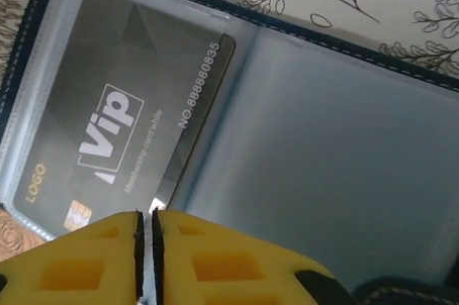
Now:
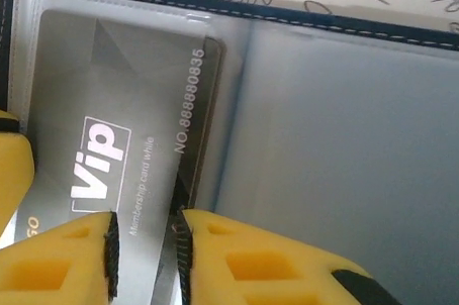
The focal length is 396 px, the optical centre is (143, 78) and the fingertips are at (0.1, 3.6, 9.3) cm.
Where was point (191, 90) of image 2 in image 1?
[202, 76]
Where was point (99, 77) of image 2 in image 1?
[125, 52]
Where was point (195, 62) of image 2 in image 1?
[211, 53]
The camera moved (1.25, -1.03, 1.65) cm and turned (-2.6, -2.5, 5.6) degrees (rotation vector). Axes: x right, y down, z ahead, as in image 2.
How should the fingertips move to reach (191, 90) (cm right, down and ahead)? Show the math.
In image 1: (202, 76)
Lens distortion: small
Without the rotation = (202, 76) rotated by (2.6, 2.5, -5.6) degrees = (219, 51)
Disparity in y = 51 − 90 = -39 px
Pixels from centre = 51 − 78 = -27 px
Depth = (focal length × move down − pixels from centre × move ahead) ÷ disparity = (396 × (-1.03) − (-27) × 1.65) ÷ (-39) = (-407.88 − (-44.55)) ÷ (-39) = -363.33 ÷ (-39) = 9.3 cm
Right of the camera = (x − centre x) × depth ÷ focal length = (191 − 143) × 9.3 ÷ 396 = 1.1 cm
Down from the camera = (y − centre y) × depth ÷ focal length = (90 − 78) × 9.3 ÷ 396 = 0.3 cm
Offset = (right, down, depth) − fingertips = (1.1, 0.3, 9.3) − (0.1, 3.6, 9.3) = (1.0, -3.3, 0.0) cm
Between the fingers? no
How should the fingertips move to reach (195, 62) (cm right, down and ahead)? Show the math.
In image 1: (211, 53)
Lens distortion: small
Without the rotation = (211, 53) rotated by (2.6, 2.5, -5.6) degrees = (226, 27)
Disparity in y = 27 − 62 = -35 px
Pixels from centre = 27 − 78 = -51 px
Depth = (focal length × move down − pixels from centre × move ahead) ÷ disparity = (396 × (-1.03) − (-51) × 1.65) ÷ (-35) = (-407.88 − (-84.15)) ÷ (-35) = -323.73 ÷ (-35) = 9.2 cm
Right of the camera = (x − centre x) × depth ÷ focal length = (195 − 143) × 9.2 ÷ 396 = 1.2 cm
Down from the camera = (y − centre y) × depth ÷ focal length = (62 − 78) × 9.2 ÷ 396 = -0.4 cm
Offset = (right, down, depth) − fingertips = (1.2, -0.4, 9.2) − (0.1, 3.6, 9.3) = (1.1, -4.0, -0.1) cm
Between the fingers? no
